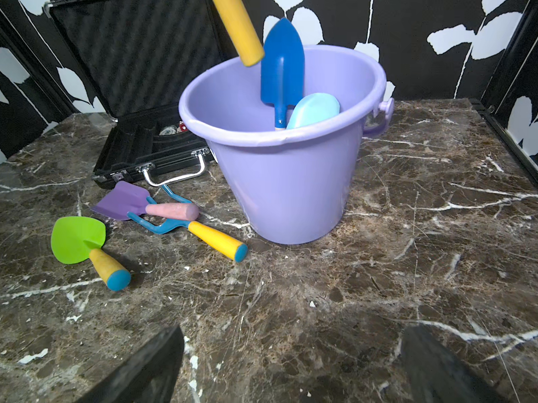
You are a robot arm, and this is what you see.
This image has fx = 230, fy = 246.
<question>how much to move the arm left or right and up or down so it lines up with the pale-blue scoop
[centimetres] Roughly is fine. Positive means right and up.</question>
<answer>[+3, +6]</answer>
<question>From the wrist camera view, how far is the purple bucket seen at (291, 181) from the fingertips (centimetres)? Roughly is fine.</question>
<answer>14</answer>
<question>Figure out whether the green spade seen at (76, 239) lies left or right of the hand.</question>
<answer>left</answer>
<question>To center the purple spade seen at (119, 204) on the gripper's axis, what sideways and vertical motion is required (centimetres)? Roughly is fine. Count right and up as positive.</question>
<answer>[-30, -9]</answer>
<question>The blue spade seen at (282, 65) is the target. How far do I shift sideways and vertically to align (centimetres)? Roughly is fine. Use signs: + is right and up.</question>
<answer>[-1, +11]</answer>
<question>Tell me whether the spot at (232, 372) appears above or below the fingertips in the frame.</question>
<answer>below</answer>
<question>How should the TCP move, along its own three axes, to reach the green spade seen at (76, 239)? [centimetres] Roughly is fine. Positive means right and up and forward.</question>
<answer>[-34, -11, +23]</answer>
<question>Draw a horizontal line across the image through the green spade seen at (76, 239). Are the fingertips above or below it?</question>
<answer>below</answer>
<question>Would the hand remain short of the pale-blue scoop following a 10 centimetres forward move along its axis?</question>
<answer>yes</answer>
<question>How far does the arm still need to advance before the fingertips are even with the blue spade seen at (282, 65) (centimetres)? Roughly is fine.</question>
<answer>29</answer>
